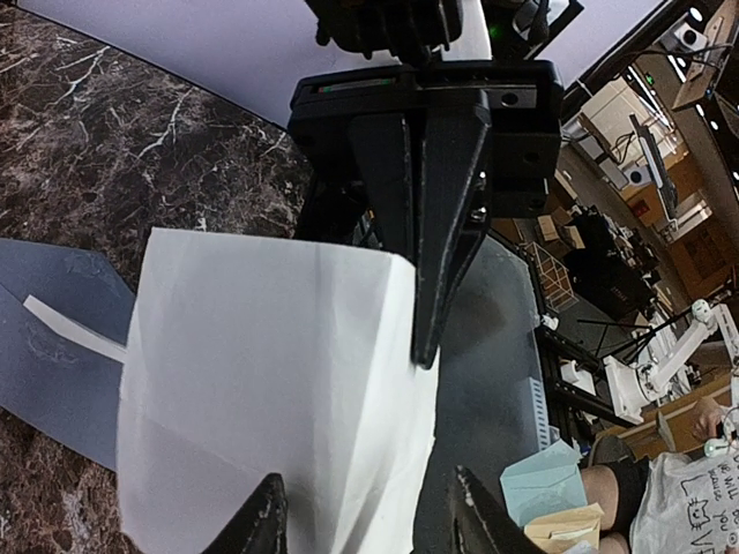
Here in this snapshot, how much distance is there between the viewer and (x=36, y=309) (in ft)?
0.87

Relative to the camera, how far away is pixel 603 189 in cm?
416.3

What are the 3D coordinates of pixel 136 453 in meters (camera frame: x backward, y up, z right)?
(-0.122, -0.065, -0.083)

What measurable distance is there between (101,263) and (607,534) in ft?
3.58

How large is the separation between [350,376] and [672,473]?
3.450ft

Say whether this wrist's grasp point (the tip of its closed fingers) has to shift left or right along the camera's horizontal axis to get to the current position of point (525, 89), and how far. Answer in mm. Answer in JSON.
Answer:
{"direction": "right", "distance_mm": 55}

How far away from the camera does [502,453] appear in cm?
49.9

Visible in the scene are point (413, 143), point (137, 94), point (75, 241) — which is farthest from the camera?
point (137, 94)

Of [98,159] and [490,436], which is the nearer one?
[98,159]

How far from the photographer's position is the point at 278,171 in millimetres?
545

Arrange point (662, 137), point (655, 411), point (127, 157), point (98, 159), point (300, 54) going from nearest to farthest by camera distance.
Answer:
1. point (98, 159)
2. point (127, 157)
3. point (300, 54)
4. point (655, 411)
5. point (662, 137)

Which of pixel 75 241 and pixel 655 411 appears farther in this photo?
pixel 655 411

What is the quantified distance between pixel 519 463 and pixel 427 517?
17.2 cm

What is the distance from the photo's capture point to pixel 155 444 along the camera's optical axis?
4.67 inches

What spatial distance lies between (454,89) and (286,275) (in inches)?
3.24

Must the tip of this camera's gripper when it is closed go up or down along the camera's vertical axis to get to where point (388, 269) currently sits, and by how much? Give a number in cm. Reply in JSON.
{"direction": "up", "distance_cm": 5.6}

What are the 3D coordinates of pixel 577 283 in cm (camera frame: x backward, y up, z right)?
(-312.2, -4.2, 191.6)

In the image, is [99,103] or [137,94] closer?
[99,103]

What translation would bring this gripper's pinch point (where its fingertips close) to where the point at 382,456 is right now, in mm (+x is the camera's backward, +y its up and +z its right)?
(-4, 8, 4)

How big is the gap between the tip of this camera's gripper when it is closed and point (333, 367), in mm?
33

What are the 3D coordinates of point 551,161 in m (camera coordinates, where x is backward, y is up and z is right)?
(-0.137, 0.045, 0.074)

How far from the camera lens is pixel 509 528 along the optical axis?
0.204 feet

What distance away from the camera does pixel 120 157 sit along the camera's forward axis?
399 mm

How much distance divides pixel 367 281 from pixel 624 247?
12.167ft

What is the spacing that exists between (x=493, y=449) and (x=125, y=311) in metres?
0.48

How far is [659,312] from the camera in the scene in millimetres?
3431

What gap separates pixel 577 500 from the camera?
0.51 metres
